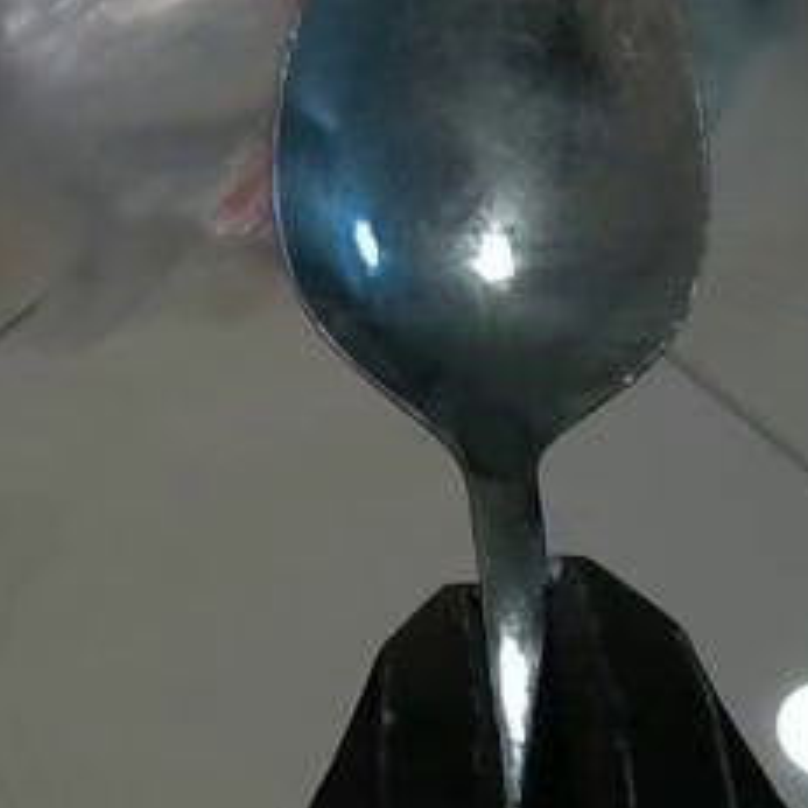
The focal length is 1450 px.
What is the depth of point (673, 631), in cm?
9.7
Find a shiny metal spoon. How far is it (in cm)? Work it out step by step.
Pixel: (491, 131)
Edge pixels: (306, 300), (687, 300)
Apparent size = 687 - 306 = 381 px
True size ≈ 3.2 cm
Distance = focal length * true size / apparent size = 1450 * 3.2 / 381 = 12.2 cm
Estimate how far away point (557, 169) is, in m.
0.114
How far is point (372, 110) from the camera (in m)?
0.116
